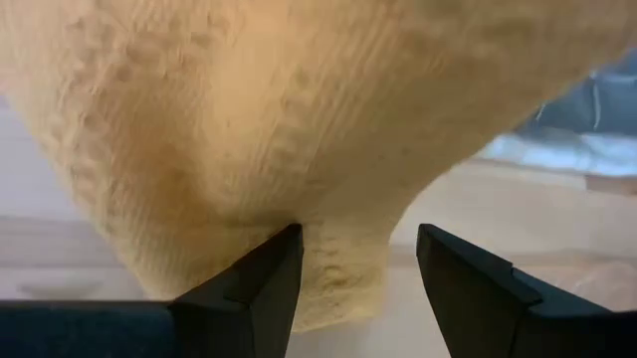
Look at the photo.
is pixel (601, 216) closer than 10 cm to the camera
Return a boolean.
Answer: False
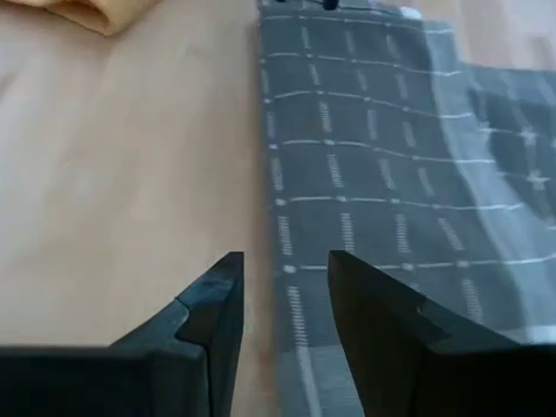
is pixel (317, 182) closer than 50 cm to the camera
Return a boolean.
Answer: True
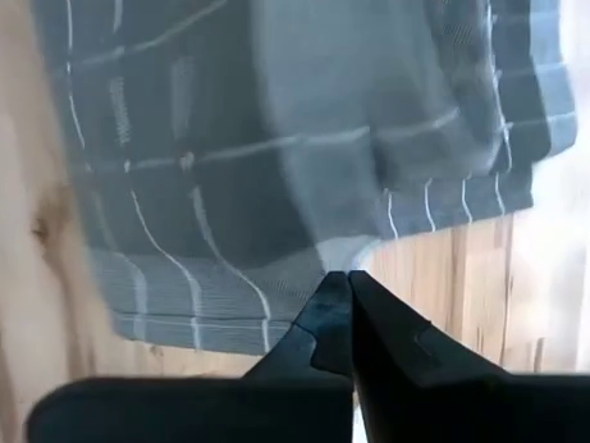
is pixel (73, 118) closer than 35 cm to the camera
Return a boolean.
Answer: True
